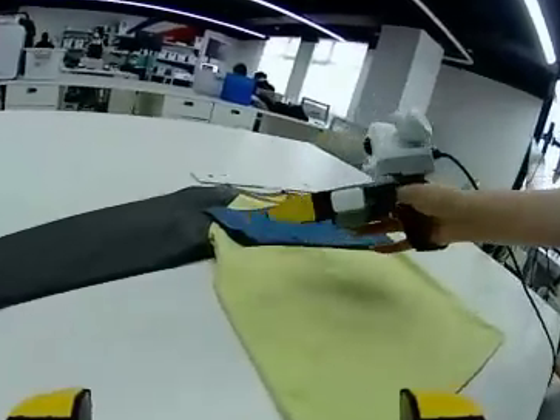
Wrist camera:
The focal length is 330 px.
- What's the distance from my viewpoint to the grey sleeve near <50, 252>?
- Approximately 0.24 metres.
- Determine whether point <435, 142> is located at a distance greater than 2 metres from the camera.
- yes
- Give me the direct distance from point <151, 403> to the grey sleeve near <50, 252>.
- Somewhere around 0.18 metres.
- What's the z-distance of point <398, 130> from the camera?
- Close to 0.33 metres.
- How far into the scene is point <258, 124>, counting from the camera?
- 2.94 metres from the camera.
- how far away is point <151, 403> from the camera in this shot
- I'd estimate 0.16 metres.
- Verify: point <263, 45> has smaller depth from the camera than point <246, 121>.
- no
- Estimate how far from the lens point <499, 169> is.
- Close to 4.09 metres.
